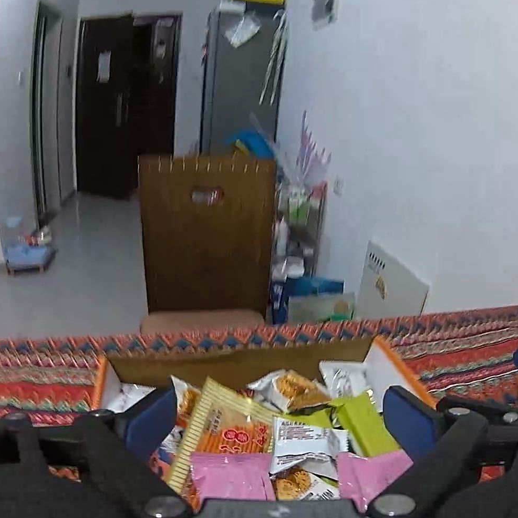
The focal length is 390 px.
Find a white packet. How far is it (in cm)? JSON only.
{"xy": [297, 442], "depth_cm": 34.3}
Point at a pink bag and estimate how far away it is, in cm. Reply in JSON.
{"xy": [221, 475], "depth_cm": 30.3}
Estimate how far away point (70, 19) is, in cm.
290.5
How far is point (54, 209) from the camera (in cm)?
344.1
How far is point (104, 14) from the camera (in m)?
3.182
